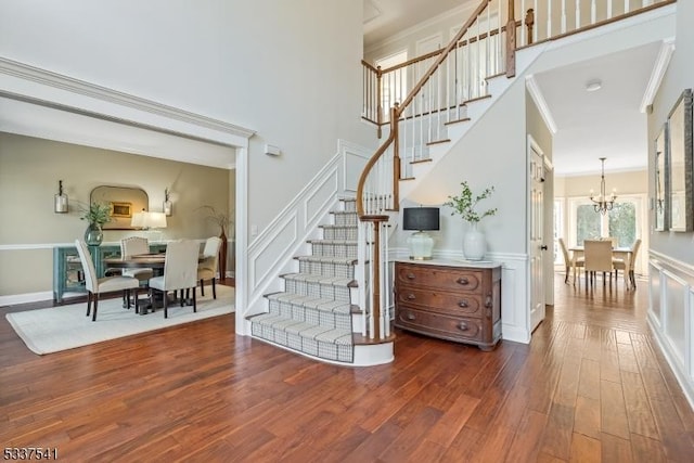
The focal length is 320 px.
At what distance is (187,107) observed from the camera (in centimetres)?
319

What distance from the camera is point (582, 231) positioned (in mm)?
9258

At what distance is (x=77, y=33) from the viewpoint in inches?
101

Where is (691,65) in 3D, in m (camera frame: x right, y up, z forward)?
(2.48, 1.19, 2.29)

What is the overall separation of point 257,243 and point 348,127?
8.05ft

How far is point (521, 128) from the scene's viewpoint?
3387 mm

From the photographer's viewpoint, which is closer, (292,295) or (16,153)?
(292,295)

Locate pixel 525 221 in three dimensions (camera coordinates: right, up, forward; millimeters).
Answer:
(1881, 103, 3357)

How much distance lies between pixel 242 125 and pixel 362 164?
7.21 feet

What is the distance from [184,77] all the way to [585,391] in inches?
174

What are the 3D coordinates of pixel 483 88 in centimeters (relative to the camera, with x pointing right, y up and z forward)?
(209, 220, 488)

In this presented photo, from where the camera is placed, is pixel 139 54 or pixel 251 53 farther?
pixel 251 53

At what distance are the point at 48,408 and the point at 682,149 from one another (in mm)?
4866

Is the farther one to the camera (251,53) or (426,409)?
(251,53)

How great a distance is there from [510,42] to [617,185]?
304 inches

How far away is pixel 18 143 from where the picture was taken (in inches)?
200

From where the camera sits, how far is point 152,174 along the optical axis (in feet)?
22.1

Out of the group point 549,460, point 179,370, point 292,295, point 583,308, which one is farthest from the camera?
point 583,308

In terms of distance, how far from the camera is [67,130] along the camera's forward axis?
485 cm

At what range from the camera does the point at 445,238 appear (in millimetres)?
3914

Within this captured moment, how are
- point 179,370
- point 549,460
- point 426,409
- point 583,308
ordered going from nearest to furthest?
1. point 549,460
2. point 426,409
3. point 179,370
4. point 583,308

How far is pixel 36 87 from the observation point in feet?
7.66

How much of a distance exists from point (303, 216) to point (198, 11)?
248 cm
